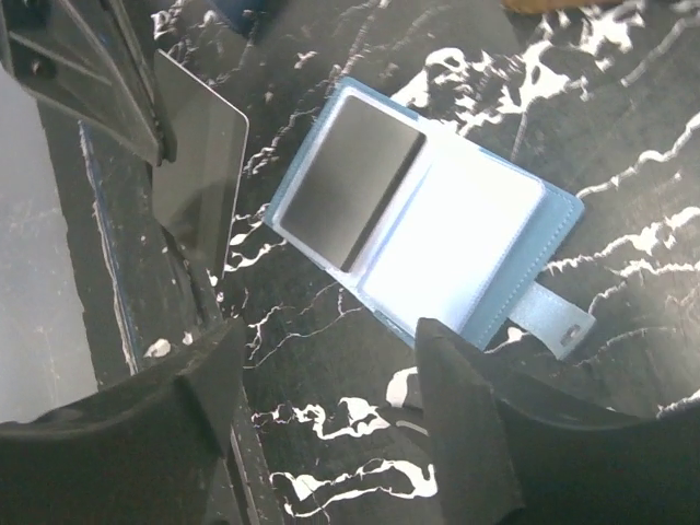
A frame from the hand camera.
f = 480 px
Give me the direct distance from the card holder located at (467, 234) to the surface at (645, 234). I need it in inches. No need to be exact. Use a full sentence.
The card holder located at (467, 234) and the surface at (645, 234) sit about 3 in from each other.
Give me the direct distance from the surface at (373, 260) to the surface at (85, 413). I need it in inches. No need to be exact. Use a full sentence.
The surface at (373, 260) and the surface at (85, 413) sit about 8 in from each other.
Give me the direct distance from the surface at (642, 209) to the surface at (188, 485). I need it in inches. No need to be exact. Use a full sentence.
The surface at (642, 209) and the surface at (188, 485) sit about 8 in from each other.
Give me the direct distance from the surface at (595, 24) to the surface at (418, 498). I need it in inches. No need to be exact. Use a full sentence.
The surface at (595, 24) and the surface at (418, 498) sit about 10 in from each other.
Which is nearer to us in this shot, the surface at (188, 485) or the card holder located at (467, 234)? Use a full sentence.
Between the surface at (188, 485) and the card holder located at (467, 234), the lens is nearest to the surface at (188, 485).
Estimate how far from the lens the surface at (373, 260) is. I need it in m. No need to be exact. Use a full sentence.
From the lens, the surface at (373, 260) is about 0.26 m away.
